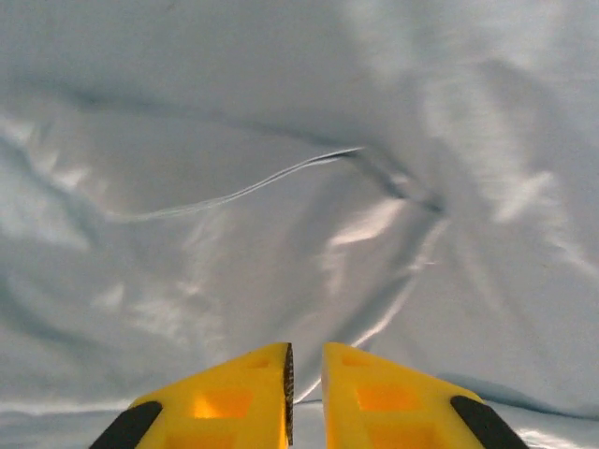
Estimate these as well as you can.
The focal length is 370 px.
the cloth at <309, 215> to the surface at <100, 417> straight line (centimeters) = 13.7
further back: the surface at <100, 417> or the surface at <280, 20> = surface at <100, 417>
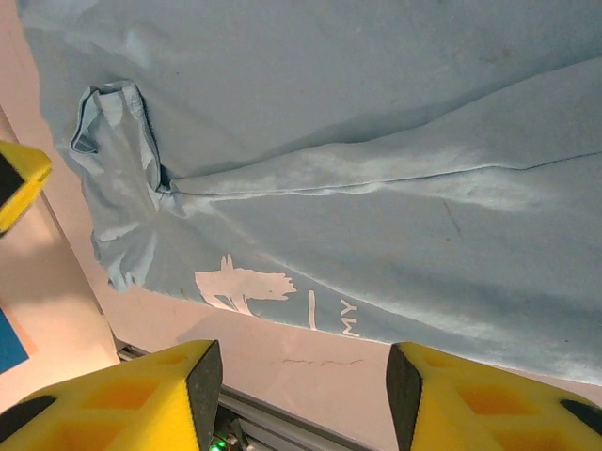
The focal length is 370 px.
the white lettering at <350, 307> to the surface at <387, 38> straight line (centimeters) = 15.7
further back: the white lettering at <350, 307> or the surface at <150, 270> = surface at <150, 270>
